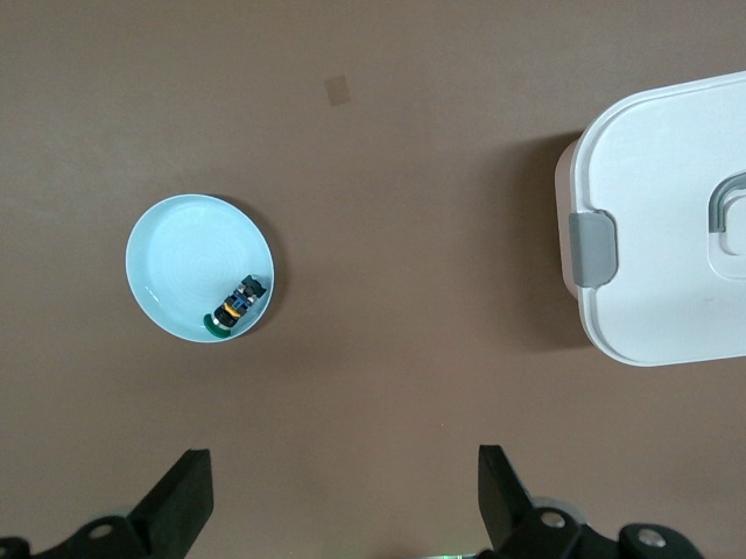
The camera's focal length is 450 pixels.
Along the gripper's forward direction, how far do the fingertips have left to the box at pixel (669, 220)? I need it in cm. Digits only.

21.9

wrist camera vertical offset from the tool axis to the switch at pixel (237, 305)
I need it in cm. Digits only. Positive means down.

-0.4

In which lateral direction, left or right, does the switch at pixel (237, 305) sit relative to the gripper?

left

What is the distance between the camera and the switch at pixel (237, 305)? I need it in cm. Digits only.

53.8

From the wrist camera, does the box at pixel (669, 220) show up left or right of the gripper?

right

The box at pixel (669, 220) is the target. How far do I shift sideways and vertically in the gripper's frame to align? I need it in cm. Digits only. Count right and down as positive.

25.4, -9.7

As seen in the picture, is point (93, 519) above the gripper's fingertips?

no

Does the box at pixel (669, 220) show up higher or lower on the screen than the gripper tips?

higher

